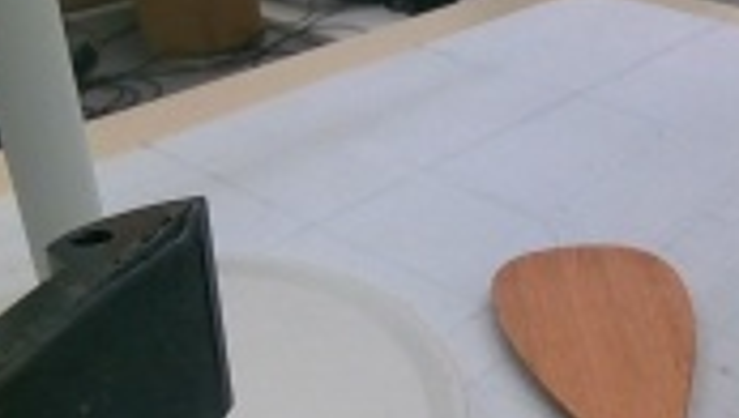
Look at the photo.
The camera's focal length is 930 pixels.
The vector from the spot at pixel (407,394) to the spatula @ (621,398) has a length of 7 centimeters.
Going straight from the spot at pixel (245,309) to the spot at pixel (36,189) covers 12 centimeters.
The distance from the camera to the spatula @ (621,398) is 30 centimeters.
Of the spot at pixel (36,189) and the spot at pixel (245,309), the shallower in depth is the spot at pixel (36,189).
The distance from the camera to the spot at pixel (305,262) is 40 centimeters.
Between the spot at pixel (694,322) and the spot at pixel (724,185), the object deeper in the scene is the spot at pixel (724,185).
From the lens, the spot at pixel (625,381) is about 31 centimeters away.
